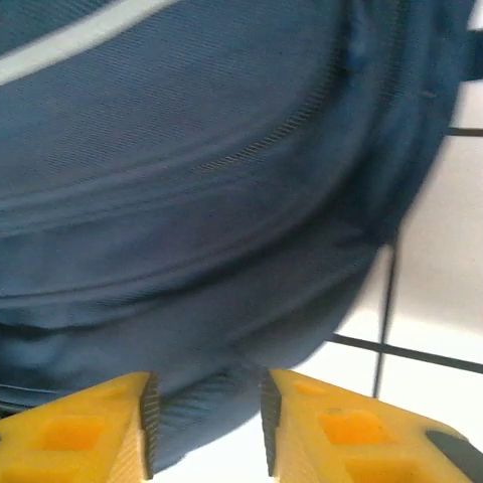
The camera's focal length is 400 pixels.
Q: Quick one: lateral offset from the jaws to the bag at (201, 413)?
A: left 0.2 centimetres
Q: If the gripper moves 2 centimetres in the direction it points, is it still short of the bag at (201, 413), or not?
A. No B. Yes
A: B. Yes
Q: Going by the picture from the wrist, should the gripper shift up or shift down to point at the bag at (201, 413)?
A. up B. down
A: B. down
